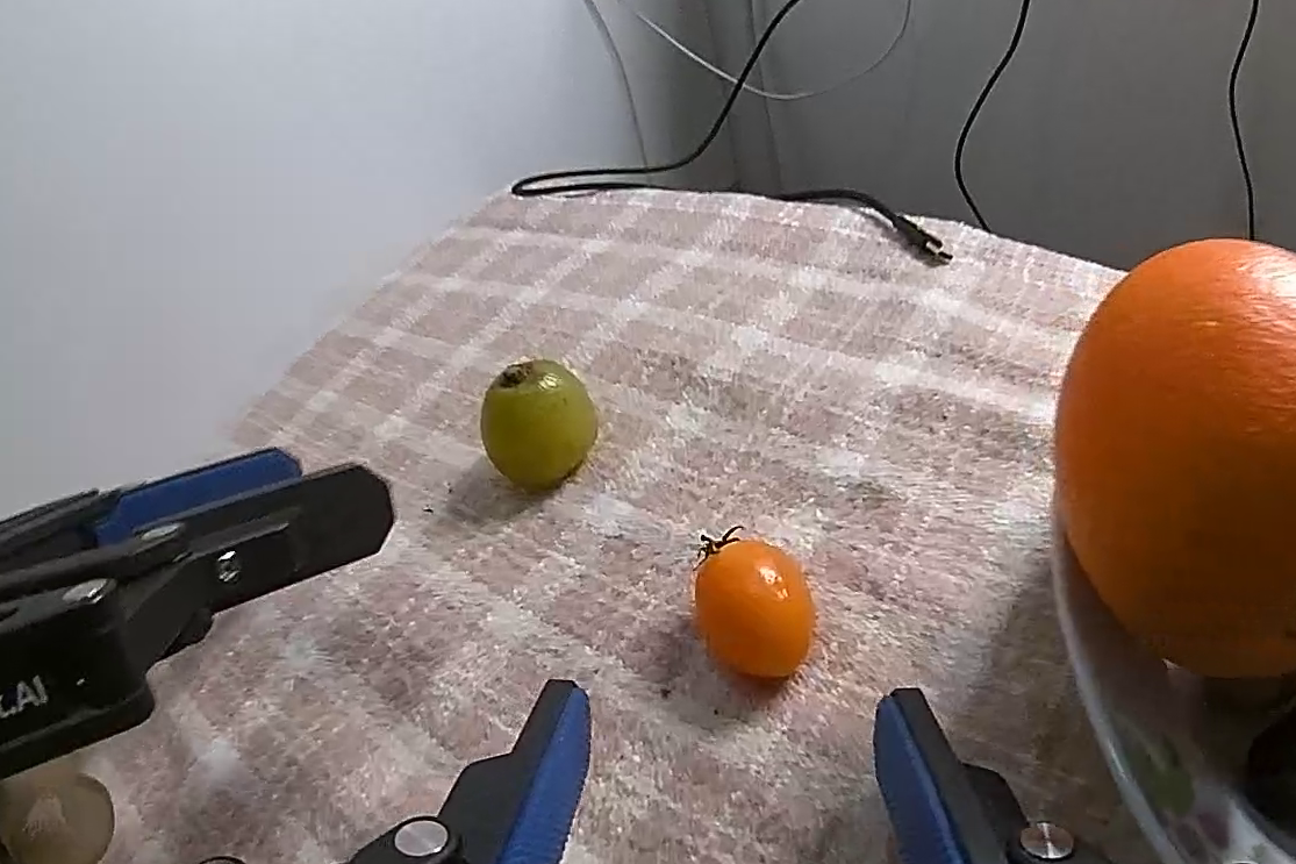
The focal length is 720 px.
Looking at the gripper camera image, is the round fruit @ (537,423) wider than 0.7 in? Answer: Yes
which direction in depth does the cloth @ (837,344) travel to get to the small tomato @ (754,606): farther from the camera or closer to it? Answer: closer
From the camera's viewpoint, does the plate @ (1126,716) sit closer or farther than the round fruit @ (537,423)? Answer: closer
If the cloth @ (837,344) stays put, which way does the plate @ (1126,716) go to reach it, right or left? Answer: left
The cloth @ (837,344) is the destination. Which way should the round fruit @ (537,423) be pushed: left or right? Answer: right
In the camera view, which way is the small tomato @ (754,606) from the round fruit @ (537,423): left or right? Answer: right
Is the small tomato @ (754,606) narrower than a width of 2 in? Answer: Yes
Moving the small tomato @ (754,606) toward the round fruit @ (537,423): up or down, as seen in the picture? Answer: up
